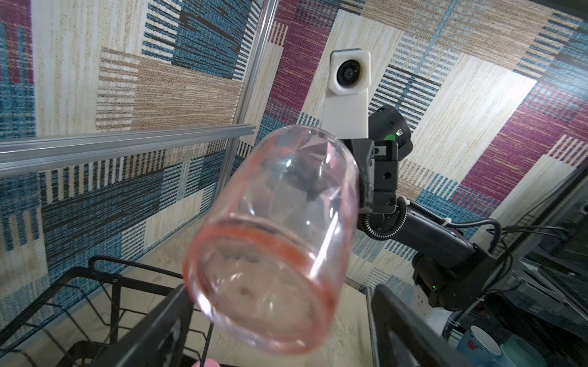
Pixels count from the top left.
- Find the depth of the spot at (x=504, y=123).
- around 22.9 in
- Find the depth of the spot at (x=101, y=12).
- around 11.6 in
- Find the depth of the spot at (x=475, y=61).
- around 22.1 in
